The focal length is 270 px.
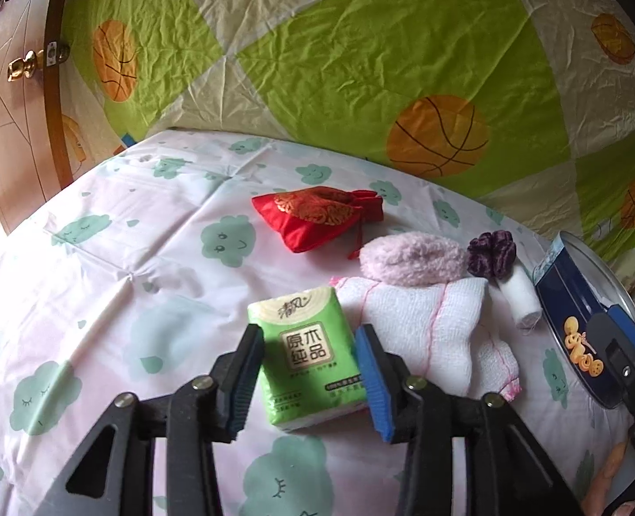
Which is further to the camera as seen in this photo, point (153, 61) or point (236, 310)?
point (153, 61)

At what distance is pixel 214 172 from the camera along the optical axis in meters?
0.289

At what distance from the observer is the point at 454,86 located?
0.267 metres

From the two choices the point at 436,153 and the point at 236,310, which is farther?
the point at 436,153

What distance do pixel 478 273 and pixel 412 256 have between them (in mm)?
134

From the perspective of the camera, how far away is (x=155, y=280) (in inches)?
6.40

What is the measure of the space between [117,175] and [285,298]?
290 millimetres

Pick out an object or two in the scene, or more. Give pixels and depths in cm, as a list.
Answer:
- tissue pack (304, 350): 11.3 cm
- white cloth (425, 319): 14.6 cm

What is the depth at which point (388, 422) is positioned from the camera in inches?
2.56

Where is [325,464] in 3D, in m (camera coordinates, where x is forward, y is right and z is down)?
(0.104, 0.005, 0.100)

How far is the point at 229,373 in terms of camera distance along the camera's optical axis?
0.080 m

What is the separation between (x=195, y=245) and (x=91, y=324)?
101 millimetres

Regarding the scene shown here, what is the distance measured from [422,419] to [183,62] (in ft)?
1.540

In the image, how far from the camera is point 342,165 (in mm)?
376

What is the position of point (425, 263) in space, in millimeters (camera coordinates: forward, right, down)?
(157, 66, 3)

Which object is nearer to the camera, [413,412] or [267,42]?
[413,412]

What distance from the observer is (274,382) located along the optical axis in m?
0.105

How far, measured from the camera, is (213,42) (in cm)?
26.8
